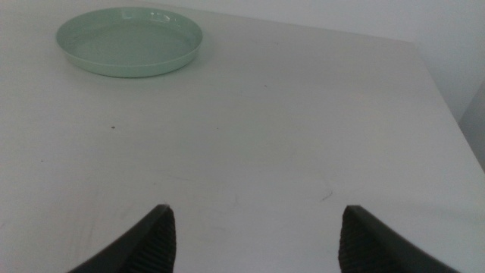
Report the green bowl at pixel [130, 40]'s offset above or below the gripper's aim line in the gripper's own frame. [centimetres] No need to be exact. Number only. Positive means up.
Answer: 3
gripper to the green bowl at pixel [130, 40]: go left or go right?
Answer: left
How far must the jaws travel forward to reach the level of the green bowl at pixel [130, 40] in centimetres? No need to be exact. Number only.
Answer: 40
